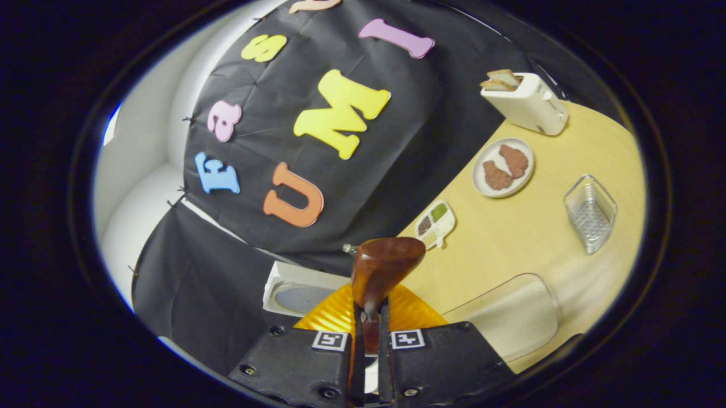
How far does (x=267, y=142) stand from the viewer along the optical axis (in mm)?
749

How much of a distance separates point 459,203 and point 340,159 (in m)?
0.505

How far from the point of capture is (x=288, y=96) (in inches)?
25.26

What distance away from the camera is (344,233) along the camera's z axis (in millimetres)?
909

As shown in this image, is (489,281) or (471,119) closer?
(489,281)

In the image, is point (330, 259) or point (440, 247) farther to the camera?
point (330, 259)

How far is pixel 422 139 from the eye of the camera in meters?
0.667

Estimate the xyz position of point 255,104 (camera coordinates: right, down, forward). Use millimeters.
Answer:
(-510, -533, 655)

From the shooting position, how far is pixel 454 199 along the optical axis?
577 mm

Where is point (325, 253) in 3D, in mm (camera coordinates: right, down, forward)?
(-213, 318, 1016)

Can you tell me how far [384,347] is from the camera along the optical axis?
5.8cm

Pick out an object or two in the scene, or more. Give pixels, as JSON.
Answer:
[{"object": "rice box", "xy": [506, 314]}, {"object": "holder", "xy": [591, 212]}]

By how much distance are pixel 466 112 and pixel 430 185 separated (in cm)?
39.1

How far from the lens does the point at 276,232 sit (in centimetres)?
93.9

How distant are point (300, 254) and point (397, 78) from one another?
3.575ft

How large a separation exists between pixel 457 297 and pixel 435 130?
0.648 metres

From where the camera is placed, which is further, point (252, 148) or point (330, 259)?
point (330, 259)

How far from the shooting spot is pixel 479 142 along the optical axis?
2.063ft
